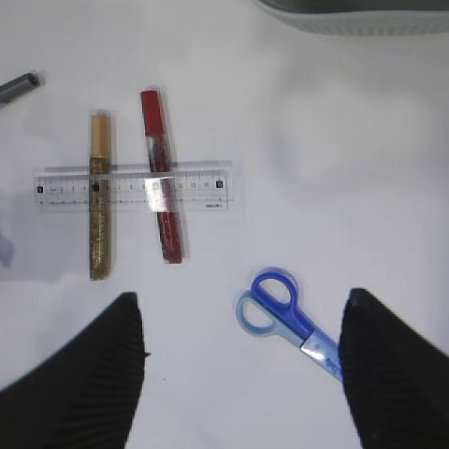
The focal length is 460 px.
Starting from the middle of the photo, should the arm slide left or right to touch the gold glue tube at (99, 200)?
A. right
B. left
B
Scanning the camera image from right to left, does the gold glue tube at (99, 200) show up earlier than the gripper?
A. no
B. yes
A
If the camera were rotated 180 degrees about its viewing axis, would the red glue tube at (169, 237) appear to the left of the gripper?
A. yes
B. no
B
To set a sponge in the same half of the image as the part of the green basket at (382, 17), should the robot put it in the right or left half?
A. left
B. right
B
